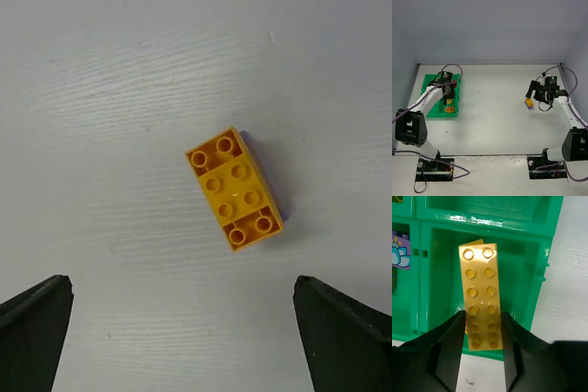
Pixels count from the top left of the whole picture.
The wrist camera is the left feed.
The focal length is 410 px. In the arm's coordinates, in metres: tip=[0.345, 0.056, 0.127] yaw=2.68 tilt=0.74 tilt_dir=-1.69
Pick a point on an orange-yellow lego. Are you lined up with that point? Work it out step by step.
Orange-yellow lego: pixel (236, 187)
Where the gripper would land if it went straight down: (228, 240)
Error right in the picture ≈ 0.004 m
Error up in the picture ≈ 0.030 m
Picture right, in the arm's axes = (cos(yaw), sin(yaw)) = (cos(2.68), sin(2.68)) = (-0.895, 0.445)
Picture up, in the arm's axes = (-sin(yaw), cos(yaw)) = (-0.445, -0.895)
Move = error right × picture right + error up × picture up = 0.004 × (-0.895, 0.445) + 0.030 × (-0.445, -0.895) = (-0.017, -0.025) m
New position = tip + move = (0.345, 0.056) + (-0.017, -0.025) = (0.328, 0.031) m
Length of the move = √((-0.017)² + (-0.025)²) = 0.030 m
Lined up (within 0.02 m)? 0.030 ≥ 0.02, so no
